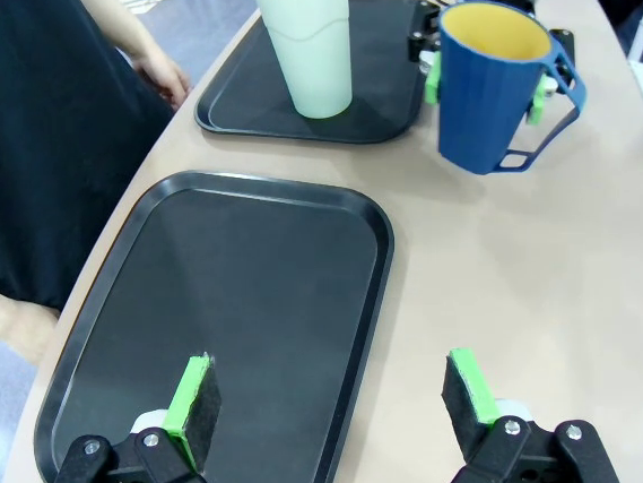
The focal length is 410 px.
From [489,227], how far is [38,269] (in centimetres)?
46.8

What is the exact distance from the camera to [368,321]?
29.9cm

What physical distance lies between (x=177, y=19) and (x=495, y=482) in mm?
3242

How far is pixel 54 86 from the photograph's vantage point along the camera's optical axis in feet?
1.170

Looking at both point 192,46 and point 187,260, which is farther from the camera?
point 192,46

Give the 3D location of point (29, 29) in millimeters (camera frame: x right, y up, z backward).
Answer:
(-306, 223, -308)

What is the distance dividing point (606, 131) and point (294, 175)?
35.7 centimetres

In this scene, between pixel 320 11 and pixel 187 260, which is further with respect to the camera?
pixel 187 260

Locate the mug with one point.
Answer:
[496, 85]

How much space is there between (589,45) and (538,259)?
40.3 cm

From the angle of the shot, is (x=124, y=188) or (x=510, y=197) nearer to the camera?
(x=510, y=197)

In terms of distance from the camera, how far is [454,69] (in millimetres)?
238

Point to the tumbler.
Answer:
(306,40)

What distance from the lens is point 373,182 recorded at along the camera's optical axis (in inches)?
14.96

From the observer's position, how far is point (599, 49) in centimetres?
45.9

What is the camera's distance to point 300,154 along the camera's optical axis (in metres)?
0.414

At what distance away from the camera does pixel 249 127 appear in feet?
1.464

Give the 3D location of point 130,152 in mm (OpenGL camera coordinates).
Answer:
(-246, 115, -479)

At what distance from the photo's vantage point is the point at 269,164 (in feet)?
1.355
